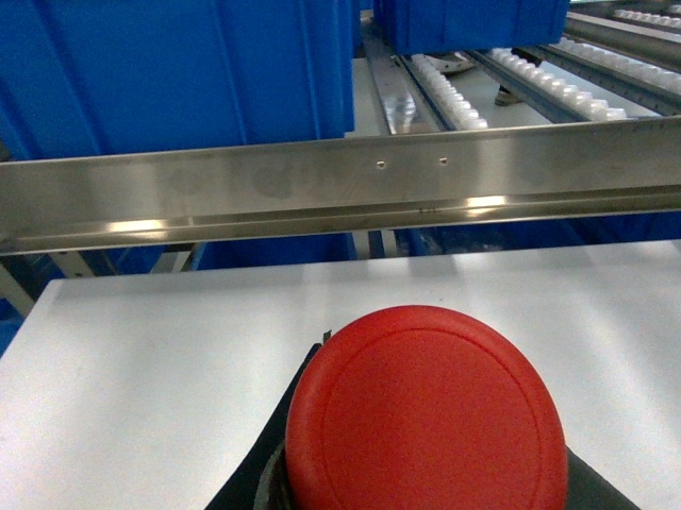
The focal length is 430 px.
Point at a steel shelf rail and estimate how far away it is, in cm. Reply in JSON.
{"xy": [590, 169], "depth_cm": 39.7}
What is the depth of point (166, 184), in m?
0.40
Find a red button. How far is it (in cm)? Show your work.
Location: (419, 409)
Endpoints: (291, 407), (554, 407)
Size in the image = 554 − 291 = 263 px
Actual size ≈ 4.0 cm
Distance from the camera = focal length × actual size / size in the image = 430 × 4.0 / 263 = 6.5 cm
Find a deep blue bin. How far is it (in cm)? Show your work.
Location: (417, 26)
Endpoints: (384, 27), (563, 27)
Size in the image = 563 − 384 = 179 px
Actual size ≈ 34.4 cm
Distance from the camera = focal length × actual size / size in the image = 430 × 34.4 / 179 = 82.6 cm
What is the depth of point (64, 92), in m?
0.36
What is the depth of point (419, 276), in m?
0.50
